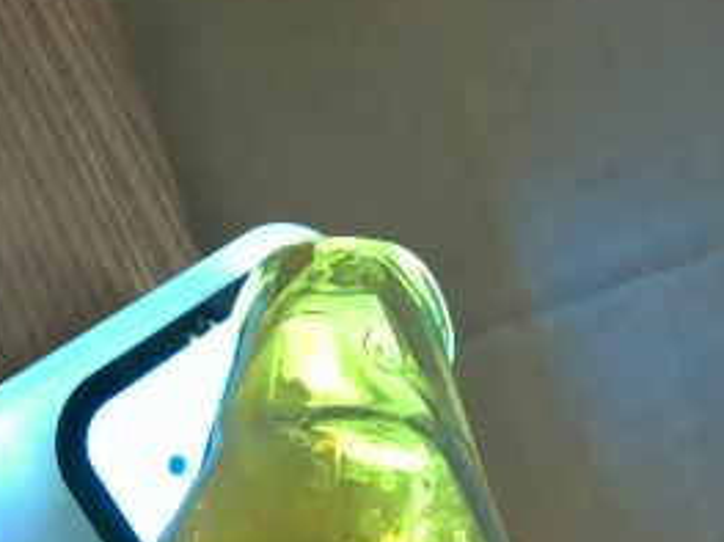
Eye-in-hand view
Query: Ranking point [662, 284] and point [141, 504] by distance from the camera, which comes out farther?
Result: point [662, 284]
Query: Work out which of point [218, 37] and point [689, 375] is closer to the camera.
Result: point [689, 375]
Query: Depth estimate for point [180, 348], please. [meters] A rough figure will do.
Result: about 0.19 meters
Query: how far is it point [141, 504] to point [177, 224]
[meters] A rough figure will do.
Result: about 0.15 meters
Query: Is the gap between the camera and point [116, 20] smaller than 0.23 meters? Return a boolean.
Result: false
